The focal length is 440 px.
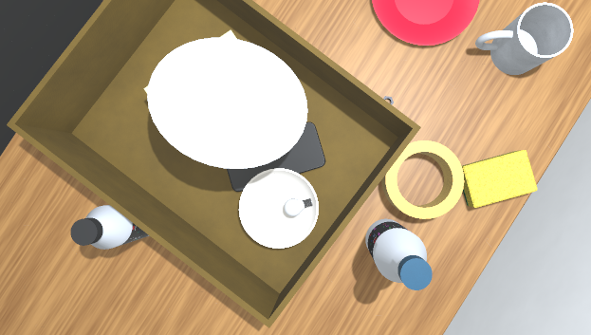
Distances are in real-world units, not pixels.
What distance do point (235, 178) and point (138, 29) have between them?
251 millimetres

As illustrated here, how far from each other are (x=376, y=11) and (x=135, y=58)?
1.183 ft

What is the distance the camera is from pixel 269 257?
2.137 feet

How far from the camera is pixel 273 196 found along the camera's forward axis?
0.648 m

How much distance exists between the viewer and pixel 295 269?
648 millimetres

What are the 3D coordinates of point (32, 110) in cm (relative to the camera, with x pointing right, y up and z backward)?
(-32.3, 7.0, -57.3)

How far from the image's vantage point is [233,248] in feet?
2.152

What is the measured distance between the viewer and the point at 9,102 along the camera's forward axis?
958 millimetres

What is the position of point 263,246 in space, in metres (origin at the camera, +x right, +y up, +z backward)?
(-0.046, -0.115, -0.653)

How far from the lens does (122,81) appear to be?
0.674 m

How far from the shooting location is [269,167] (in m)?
0.646

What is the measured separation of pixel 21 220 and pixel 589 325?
2.626 ft

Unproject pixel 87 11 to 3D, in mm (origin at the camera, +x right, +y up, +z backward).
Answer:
(-449, 337, -996)

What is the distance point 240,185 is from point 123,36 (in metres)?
0.259

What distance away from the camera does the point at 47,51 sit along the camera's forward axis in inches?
37.96

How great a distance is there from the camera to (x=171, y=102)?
1.750 feet

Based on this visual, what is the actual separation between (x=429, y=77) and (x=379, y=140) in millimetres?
120

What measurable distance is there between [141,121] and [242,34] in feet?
0.643

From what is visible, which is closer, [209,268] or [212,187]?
[209,268]
